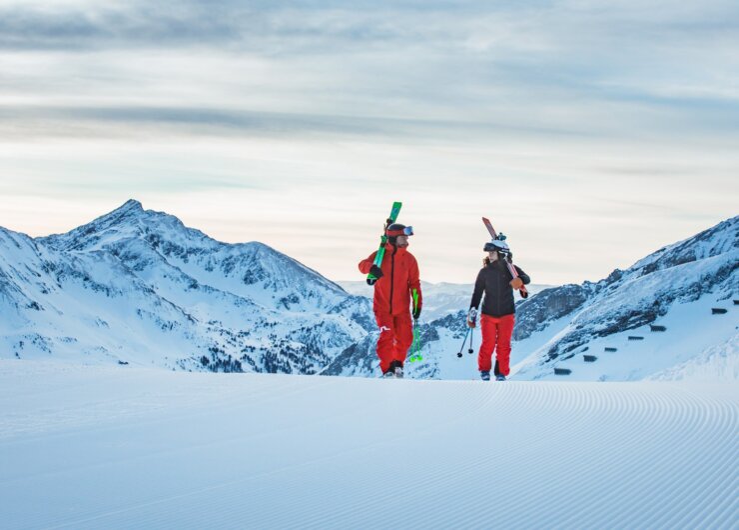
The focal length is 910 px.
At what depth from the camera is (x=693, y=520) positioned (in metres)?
6.82

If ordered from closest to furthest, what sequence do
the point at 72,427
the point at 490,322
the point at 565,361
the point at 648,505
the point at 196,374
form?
1. the point at 648,505
2. the point at 72,427
3. the point at 196,374
4. the point at 490,322
5. the point at 565,361

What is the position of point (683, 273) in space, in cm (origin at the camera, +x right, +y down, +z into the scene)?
(2578, 70, 7488)

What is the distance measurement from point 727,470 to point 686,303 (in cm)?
5493

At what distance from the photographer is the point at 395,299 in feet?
61.4

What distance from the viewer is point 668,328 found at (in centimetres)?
5238

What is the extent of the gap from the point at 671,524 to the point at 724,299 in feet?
185

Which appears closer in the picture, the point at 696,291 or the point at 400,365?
the point at 400,365

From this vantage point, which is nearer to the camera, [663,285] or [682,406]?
[682,406]

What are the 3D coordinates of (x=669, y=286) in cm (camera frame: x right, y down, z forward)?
(2377, 170, 7225)

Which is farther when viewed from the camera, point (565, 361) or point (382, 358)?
point (565, 361)

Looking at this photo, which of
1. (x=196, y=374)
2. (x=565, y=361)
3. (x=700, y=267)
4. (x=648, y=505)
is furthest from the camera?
(x=700, y=267)

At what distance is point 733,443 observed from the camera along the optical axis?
916 cm

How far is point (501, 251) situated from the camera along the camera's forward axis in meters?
20.2

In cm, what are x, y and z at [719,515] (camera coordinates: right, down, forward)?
(264, 189, 688)

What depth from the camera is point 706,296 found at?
204 feet

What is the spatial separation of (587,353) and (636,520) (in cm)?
4733

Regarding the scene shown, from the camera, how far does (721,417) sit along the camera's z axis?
10.5 metres

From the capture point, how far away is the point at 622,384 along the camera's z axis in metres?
15.0

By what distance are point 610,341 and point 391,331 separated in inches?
1496

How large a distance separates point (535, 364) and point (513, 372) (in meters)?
4.52

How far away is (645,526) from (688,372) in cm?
2704

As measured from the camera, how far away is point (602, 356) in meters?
50.8
